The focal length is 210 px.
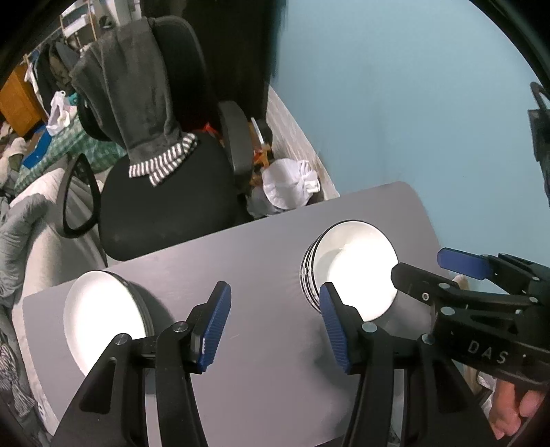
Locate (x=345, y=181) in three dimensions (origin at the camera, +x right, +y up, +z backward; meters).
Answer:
(0.207, 0.145, -0.579)

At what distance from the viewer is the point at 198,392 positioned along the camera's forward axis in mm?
208

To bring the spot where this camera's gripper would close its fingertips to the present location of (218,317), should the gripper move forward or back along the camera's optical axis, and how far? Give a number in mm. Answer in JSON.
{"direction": "back", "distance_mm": 40}

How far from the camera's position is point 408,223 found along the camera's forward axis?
31.7 centimetres

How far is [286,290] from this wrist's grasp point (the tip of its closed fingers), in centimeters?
14.4

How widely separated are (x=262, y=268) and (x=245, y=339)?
9.7cm

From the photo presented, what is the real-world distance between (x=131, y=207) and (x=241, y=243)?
0.435 m

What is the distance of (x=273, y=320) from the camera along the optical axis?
25.3 cm

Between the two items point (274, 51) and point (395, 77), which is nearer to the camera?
point (395, 77)

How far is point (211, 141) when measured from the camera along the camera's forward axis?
588 mm

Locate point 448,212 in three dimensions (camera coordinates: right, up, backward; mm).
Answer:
(307, 33, -276)

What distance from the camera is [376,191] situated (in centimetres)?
33.1

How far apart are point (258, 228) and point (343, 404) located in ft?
0.955

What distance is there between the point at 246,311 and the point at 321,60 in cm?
61.6

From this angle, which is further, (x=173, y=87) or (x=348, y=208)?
(x=173, y=87)

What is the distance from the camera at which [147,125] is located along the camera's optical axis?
0.494m

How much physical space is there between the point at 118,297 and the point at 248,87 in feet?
3.001

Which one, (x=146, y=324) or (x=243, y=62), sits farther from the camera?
(x=243, y=62)

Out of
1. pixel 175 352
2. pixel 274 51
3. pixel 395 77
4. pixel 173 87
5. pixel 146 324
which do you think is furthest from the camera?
pixel 274 51

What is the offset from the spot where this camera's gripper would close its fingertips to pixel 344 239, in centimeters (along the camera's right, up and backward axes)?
(8.3, 2.5, -10.9)

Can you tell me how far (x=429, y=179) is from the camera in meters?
0.300

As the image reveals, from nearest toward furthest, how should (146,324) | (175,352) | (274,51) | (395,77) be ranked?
(175,352) < (146,324) < (395,77) < (274,51)

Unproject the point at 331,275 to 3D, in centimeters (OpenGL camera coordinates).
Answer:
(6.8, -5.3, -24.3)

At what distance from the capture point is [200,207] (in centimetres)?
52.3

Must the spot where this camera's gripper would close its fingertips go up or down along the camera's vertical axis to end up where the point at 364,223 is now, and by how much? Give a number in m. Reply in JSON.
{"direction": "up", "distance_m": 0.043}

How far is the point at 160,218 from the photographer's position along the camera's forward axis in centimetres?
50.2

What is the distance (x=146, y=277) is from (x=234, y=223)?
12.84 inches
